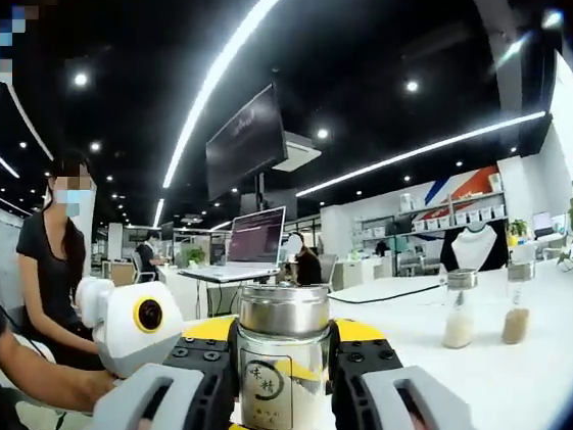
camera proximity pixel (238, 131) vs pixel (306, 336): Pixel (306, 336).
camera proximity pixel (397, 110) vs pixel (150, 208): Pixel (397, 110).
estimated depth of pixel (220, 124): 10.6 ft.
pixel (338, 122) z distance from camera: 10.9 ft.
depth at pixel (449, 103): 7.8 ft.
